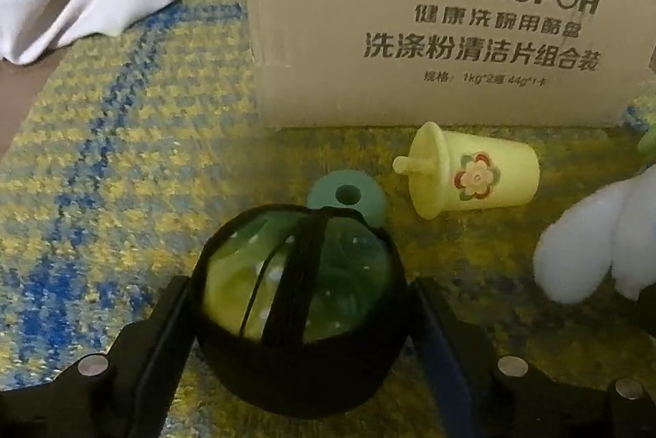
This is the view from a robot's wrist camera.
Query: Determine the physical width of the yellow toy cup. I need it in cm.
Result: 3.3
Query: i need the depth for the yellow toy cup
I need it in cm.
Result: 16.6
